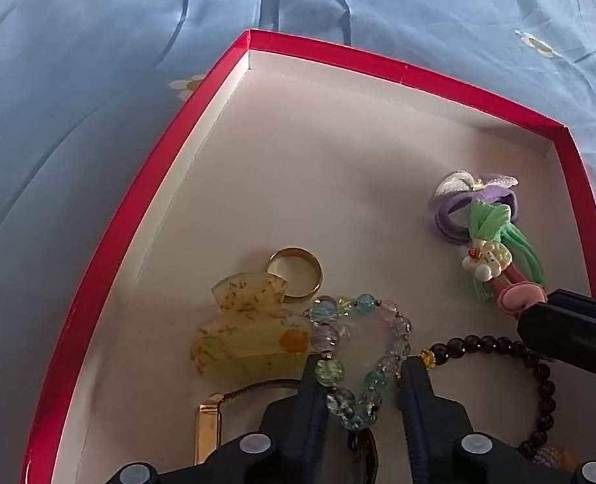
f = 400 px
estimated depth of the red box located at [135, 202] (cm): 14.6
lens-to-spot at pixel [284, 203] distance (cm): 18.0
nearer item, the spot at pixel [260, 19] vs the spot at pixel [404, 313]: spot at pixel [404, 313]
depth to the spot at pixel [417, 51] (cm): 25.7
